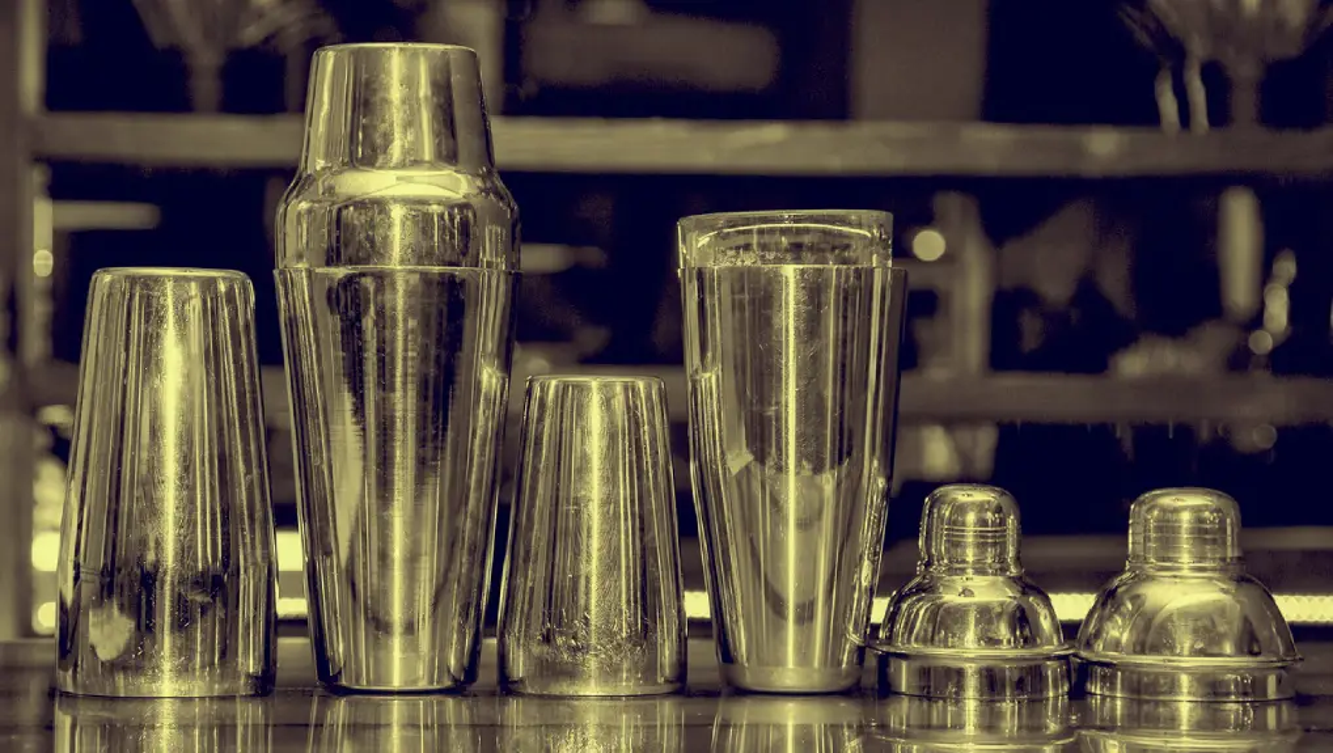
Q1. What's the depth to the rim of tumbler seen at column 781, row 220? Use a full sentence.
A1. Seen from the camera, the rim of tumbler seen at column 781, row 220 lies at a depth of 1.099 m.

Q2. Please determine how far apart the shaker cap seen at column 1184, row 529 and point column 466, row 364 are. Use a full sentence.
A2. Measured in 3D, the distance from the shaker cap seen at column 1184, row 529 to point column 466, row 364 is 0.294 m.

Q3. What's the camera's distance to the domed shaker top seen at column 1186, row 612? Use a full sentence.
A3. Along the camera's viewing axis, the domed shaker top seen at column 1186, row 612 is 1.075 m out.

Q4. What's the distance from my viewpoint to point column 466, row 364? Use a full sentence.
A4. In this image, the depth of point column 466, row 364 is roughly 1.084 m.

Q5. Find the distance between the shaker cap seen at column 1184, row 529 and the camera. Use a full sentence.
A5. In camera coordinates, the shaker cap seen at column 1184, row 529 has a depth of 1.086 m.

